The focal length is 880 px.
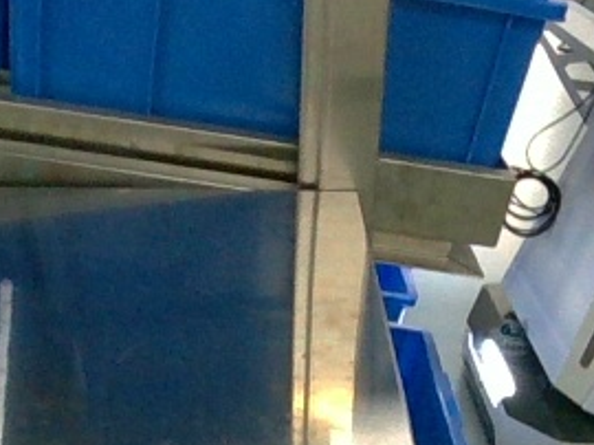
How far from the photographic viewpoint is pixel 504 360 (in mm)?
1709

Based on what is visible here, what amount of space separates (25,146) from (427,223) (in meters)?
0.37

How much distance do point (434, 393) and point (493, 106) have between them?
0.50 metres

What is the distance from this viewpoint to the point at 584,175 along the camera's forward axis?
1627 millimetres

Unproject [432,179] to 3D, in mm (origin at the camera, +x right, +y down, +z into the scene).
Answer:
(120, -36, 816)

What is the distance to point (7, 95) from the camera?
78.9 cm

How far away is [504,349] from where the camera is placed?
5.709 ft

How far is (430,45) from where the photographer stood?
0.80 metres

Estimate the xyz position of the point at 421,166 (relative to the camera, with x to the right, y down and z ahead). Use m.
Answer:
(0.109, -0.048, 0.813)

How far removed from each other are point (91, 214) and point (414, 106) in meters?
0.31

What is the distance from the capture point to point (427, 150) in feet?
2.74

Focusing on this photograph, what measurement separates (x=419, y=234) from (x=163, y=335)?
14.24 inches

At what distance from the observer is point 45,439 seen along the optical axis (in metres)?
0.44

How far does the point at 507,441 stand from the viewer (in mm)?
1589

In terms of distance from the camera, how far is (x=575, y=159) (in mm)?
1666

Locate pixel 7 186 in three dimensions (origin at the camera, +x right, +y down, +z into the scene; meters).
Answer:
(-0.253, -0.031, 0.759)
